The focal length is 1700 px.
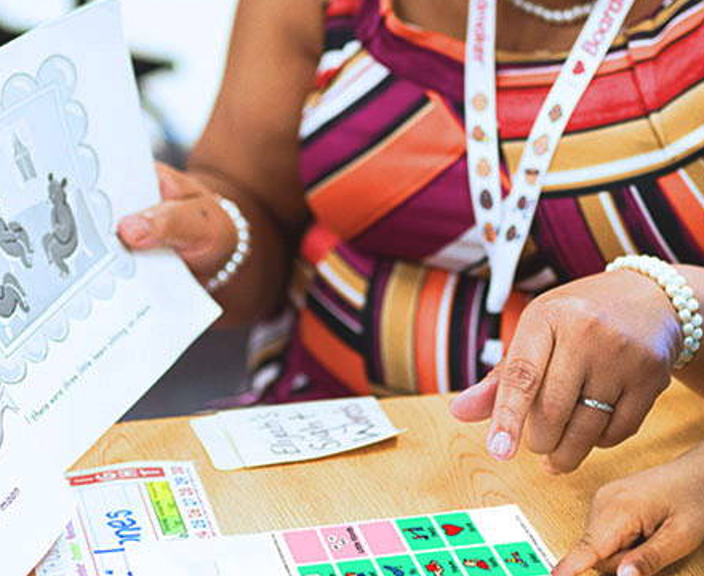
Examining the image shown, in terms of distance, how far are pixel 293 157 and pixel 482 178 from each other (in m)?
0.30

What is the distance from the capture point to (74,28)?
1.33 metres

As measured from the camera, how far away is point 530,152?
163cm

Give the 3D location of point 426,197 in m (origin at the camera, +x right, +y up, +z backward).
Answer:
(0.07, 0.09, -1.69)

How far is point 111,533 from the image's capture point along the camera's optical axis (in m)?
1.26

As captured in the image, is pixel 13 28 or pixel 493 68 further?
pixel 13 28

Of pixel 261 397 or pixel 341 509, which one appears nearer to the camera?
pixel 341 509

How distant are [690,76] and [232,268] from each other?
491 mm

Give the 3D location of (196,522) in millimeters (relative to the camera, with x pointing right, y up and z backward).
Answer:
(-116, -175, -1273)

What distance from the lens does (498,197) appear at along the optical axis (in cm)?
164

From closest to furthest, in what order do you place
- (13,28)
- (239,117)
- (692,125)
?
(692,125) → (239,117) → (13,28)

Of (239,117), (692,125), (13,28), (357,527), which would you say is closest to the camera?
(357,527)

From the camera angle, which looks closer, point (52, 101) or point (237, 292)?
point (52, 101)

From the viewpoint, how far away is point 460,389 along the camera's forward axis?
1736 millimetres

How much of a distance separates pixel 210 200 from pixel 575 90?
1.22ft

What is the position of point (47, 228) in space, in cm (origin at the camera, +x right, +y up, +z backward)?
(-24, 5, -132)

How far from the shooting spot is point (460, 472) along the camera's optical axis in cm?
135

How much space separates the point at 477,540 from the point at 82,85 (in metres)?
0.47

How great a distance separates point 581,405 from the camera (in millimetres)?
1295

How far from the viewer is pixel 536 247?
165 centimetres

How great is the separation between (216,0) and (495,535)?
4668mm

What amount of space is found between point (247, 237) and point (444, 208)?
0.21 meters

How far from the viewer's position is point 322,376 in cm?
188
